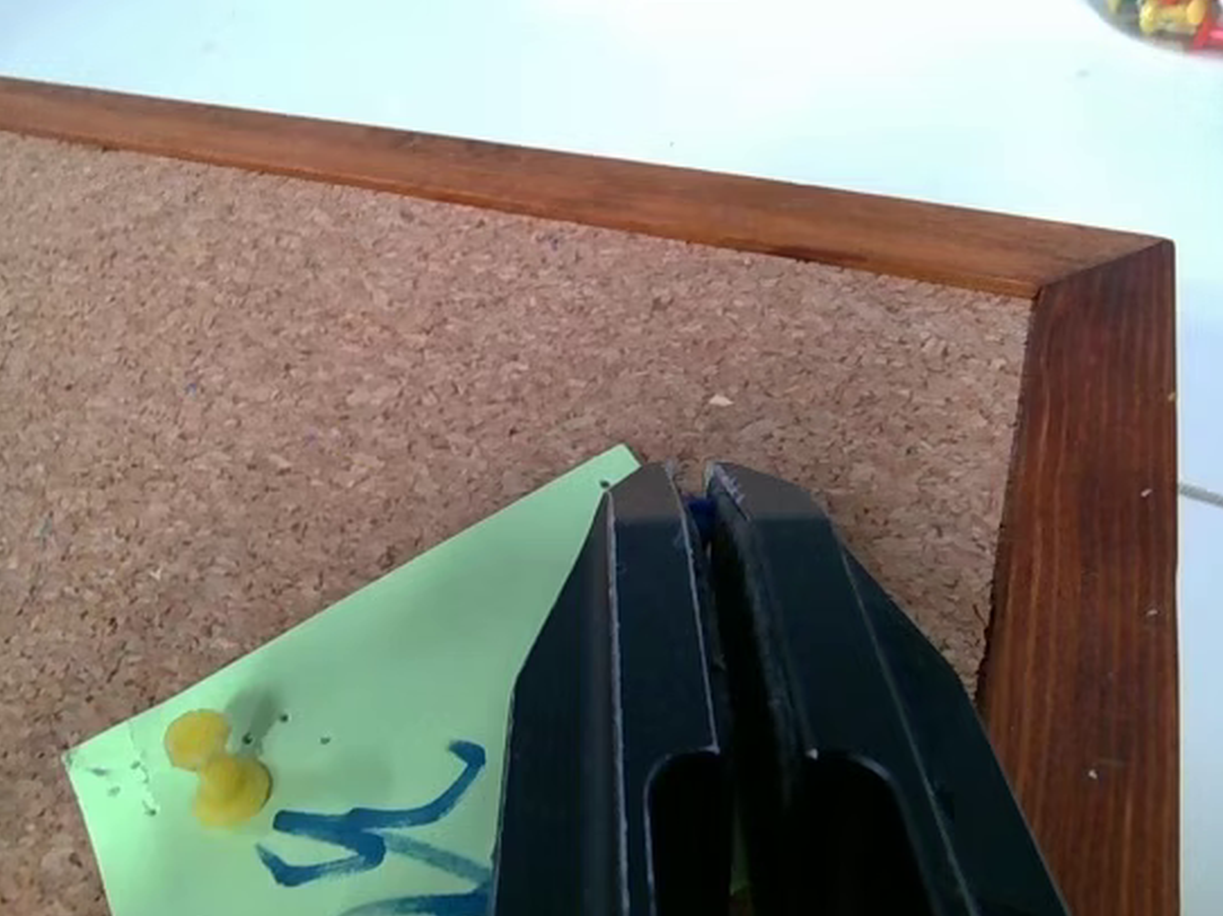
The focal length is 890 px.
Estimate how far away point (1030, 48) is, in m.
0.206
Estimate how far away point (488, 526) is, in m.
0.116
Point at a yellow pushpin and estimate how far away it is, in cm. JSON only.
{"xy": [235, 784], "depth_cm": 9.2}
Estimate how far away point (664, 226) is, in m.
0.156
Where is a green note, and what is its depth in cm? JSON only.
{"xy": [355, 702], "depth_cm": 10.1}
